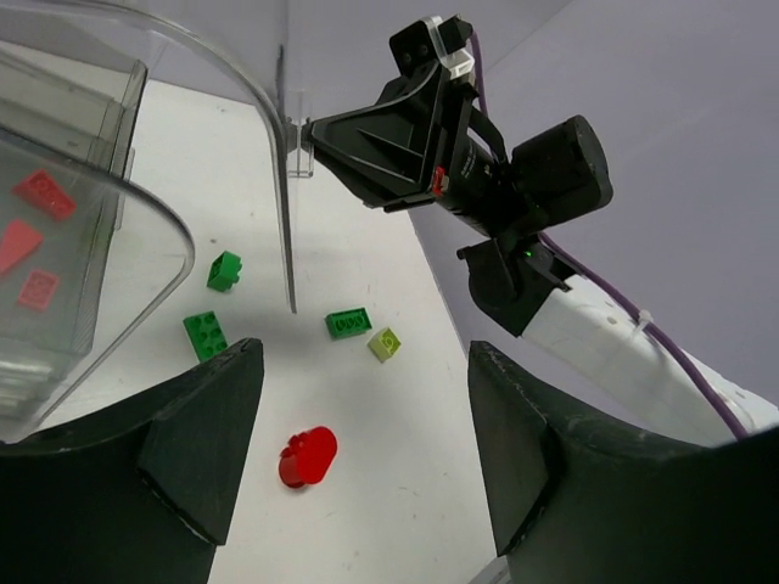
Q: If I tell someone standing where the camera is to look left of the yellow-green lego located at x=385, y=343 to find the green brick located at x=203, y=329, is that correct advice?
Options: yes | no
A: yes
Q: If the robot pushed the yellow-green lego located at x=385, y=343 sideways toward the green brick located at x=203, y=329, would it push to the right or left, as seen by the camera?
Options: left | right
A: left
